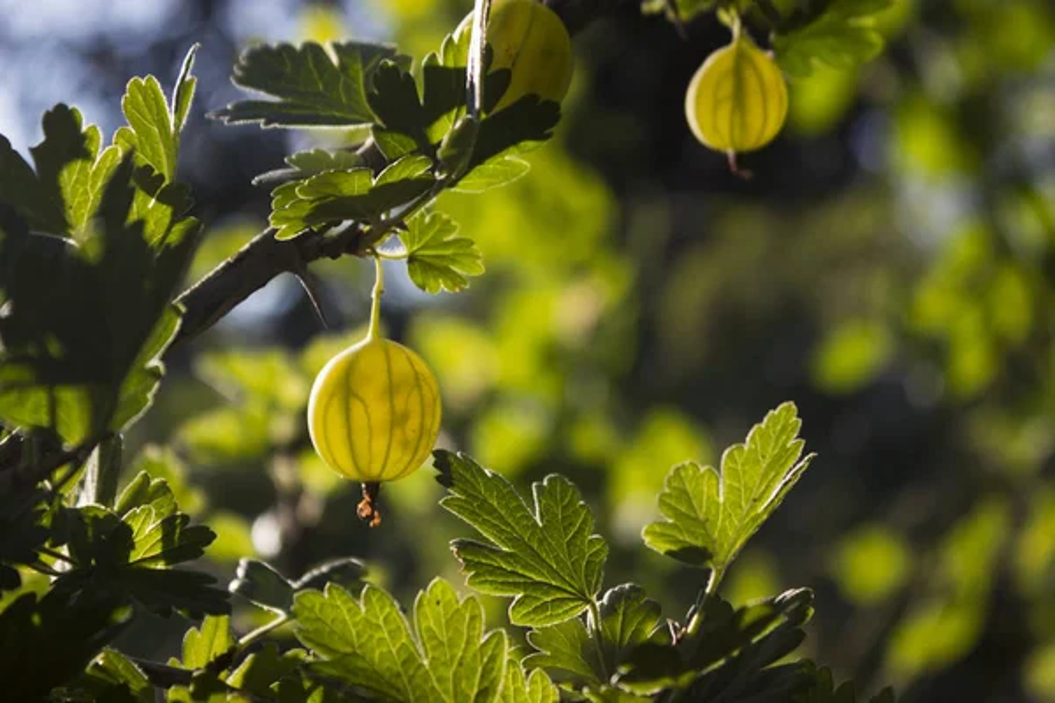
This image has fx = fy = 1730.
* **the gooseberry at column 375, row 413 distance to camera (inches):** 9
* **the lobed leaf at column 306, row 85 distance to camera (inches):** 9
